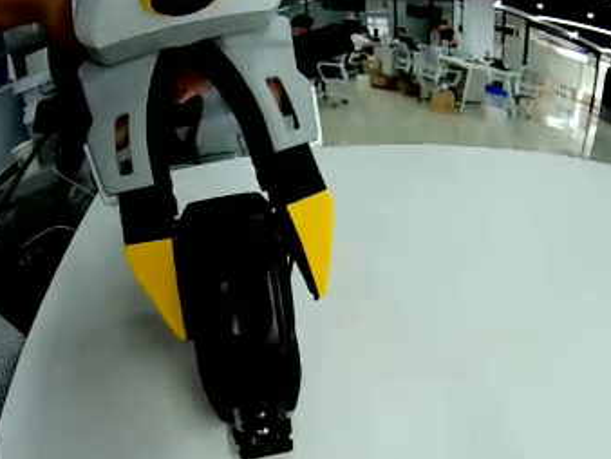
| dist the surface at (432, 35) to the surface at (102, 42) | 5.50 m |
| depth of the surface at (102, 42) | 0.11 m |
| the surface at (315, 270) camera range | 0.17 m |
